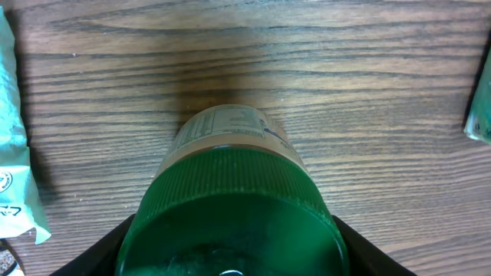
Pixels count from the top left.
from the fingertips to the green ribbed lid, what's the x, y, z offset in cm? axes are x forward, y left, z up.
(-3.4, 0.2, 1.5)
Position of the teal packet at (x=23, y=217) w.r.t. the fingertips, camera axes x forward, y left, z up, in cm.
(3.1, 11.2, -0.6)
